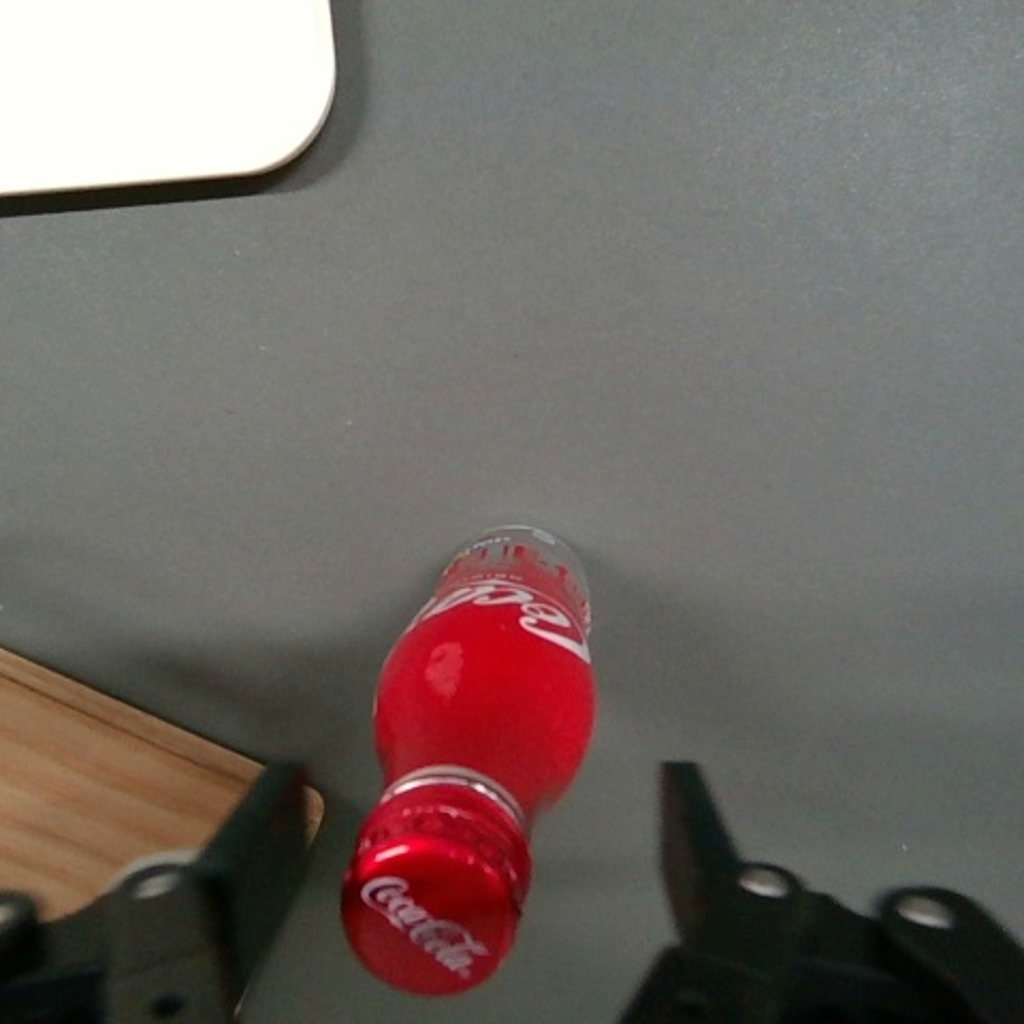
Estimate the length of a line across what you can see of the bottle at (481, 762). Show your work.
Physical size ≈ 3.9 cm
Opposite edges: (375, 745), (573, 778)
Size in pixels = √((573 - 375)² + (778 - 745)²) = 201 px
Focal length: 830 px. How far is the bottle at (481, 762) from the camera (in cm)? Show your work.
Depth = focal length × physical size / size in pixels = 830 × 3.9 / 201 = 16.1 cm
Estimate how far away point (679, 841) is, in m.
0.12
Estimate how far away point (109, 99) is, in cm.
27.2
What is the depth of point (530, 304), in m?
0.28
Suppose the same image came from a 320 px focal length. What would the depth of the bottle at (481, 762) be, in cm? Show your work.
Depth = focal length × physical size / size in pixels = 320 × 3.9 / 201 = 6.2 cm
